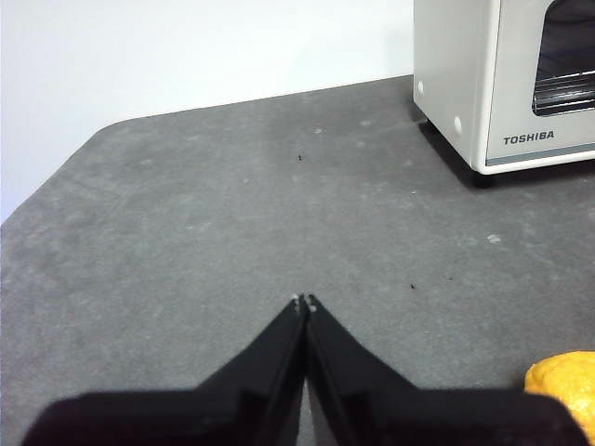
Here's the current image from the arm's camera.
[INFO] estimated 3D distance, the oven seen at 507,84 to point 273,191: 9.4 inches
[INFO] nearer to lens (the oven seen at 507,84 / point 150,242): the oven seen at 507,84
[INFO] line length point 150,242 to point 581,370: 13.6 inches
